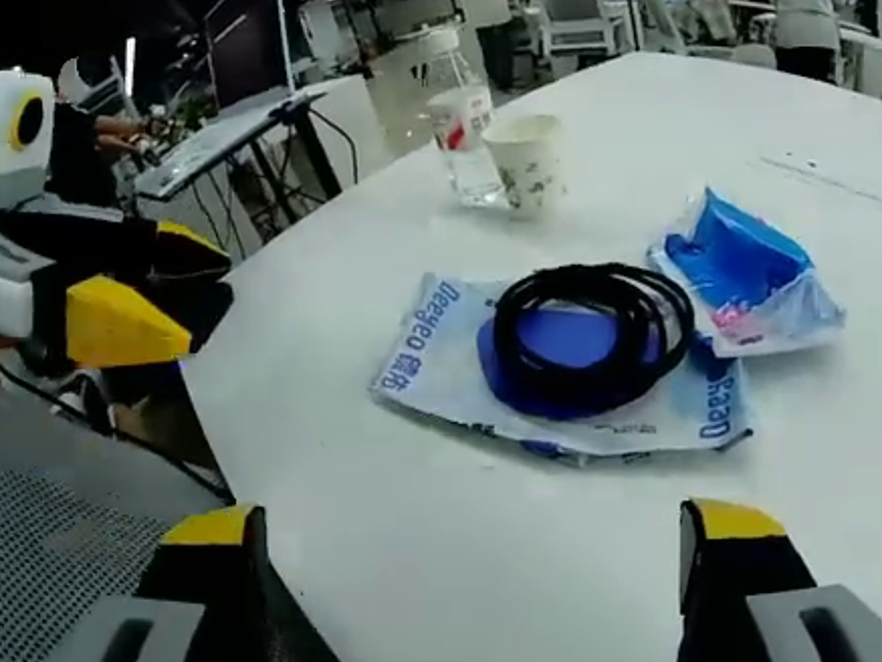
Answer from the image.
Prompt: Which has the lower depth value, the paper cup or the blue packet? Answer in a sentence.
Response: That's the blue packet.

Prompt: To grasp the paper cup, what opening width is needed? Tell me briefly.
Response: Just about 4.7 cm.

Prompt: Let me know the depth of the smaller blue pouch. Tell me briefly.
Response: 22.6 cm, roughly.

